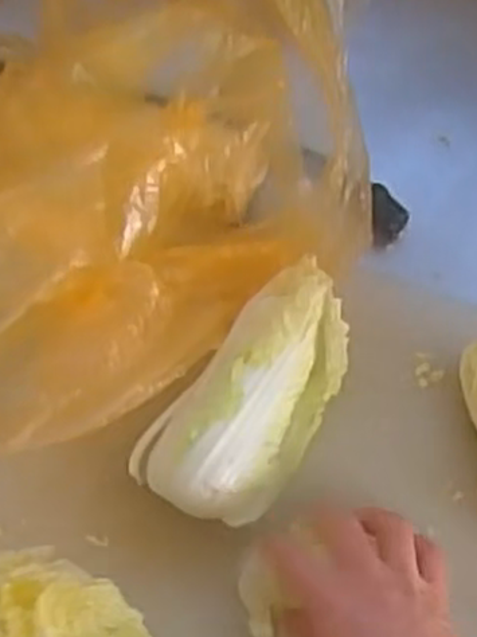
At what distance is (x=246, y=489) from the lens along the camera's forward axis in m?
0.515

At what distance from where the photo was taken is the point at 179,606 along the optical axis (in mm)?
537

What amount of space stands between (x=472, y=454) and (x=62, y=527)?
0.240 meters

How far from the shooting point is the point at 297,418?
0.539 meters

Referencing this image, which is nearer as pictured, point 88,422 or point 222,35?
point 88,422

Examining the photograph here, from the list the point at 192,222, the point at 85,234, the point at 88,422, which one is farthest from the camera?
the point at 192,222

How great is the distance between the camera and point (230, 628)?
53.0cm

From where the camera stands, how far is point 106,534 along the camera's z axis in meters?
0.549

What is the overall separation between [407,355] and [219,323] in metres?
0.116

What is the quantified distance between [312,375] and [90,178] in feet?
0.516

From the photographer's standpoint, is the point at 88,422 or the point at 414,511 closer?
the point at 88,422

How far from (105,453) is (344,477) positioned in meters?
0.140

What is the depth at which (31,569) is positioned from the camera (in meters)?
0.478

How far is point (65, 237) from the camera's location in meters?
0.518

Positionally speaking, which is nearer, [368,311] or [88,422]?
[88,422]

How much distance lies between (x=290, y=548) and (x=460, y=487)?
11.4 cm

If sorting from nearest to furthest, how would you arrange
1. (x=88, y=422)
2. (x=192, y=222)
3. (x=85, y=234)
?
(x=88, y=422)
(x=85, y=234)
(x=192, y=222)

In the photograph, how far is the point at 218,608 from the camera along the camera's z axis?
534mm

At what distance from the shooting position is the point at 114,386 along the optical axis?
48.5 centimetres

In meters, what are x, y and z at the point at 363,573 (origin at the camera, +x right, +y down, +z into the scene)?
(0.063, 0.129, 0.479)

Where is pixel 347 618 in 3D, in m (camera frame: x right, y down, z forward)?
(0.053, 0.147, 0.460)

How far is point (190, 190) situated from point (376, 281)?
122mm

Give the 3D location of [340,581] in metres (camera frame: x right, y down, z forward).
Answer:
(0.051, 0.133, 0.477)
